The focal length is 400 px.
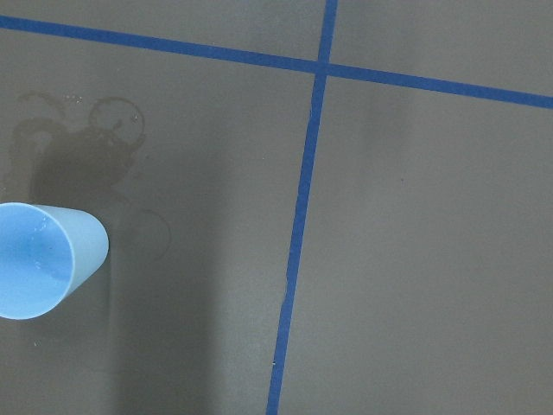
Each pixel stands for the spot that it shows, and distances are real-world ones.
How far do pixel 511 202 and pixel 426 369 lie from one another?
16.5cm

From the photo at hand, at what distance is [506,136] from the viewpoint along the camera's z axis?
0.343m

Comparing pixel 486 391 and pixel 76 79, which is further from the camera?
pixel 486 391

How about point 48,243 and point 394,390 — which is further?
point 394,390

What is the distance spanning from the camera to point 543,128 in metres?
0.344

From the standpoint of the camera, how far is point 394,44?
0.336 meters

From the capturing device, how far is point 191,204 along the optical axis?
0.341m

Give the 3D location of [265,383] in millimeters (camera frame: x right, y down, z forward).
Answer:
(-10, 157, 353)

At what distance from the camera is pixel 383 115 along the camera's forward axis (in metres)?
0.340

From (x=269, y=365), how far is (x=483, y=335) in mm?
193

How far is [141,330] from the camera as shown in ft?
1.139

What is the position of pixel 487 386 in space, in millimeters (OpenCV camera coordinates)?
(190, 162, 358)

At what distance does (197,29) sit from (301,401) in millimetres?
334

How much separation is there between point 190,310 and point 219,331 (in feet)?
0.103

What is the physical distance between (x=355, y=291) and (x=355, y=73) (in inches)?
7.37

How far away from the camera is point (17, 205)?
25.8cm

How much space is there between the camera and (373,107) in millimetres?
339

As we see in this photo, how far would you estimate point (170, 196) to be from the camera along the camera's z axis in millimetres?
340

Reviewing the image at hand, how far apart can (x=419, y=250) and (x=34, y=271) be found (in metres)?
0.321

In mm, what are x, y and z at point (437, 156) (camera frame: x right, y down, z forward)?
(139, -42, 343)

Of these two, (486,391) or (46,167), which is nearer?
(46,167)
